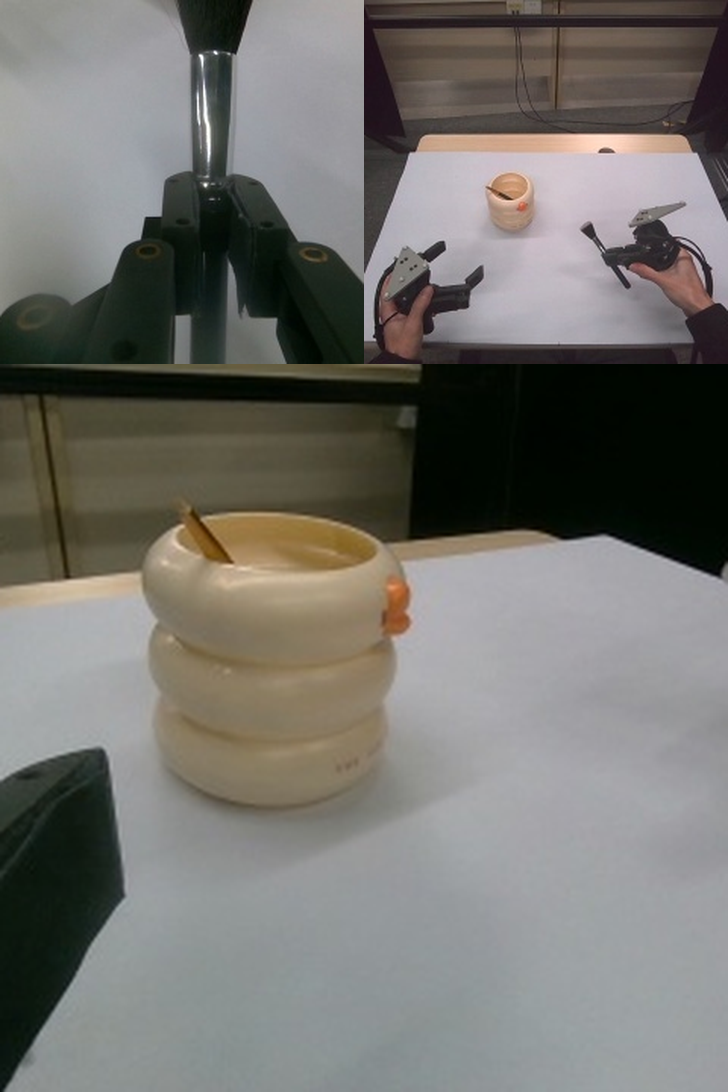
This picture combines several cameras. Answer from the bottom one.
Operator: What distance is the cup near 269,663 from the camera at? Reply in plain English.
Robot: Approximately 23.4 cm.
Operator: Width across the cup near 269,663, please. Reply in plain English.
Robot: I'd estimate 9.6 cm.
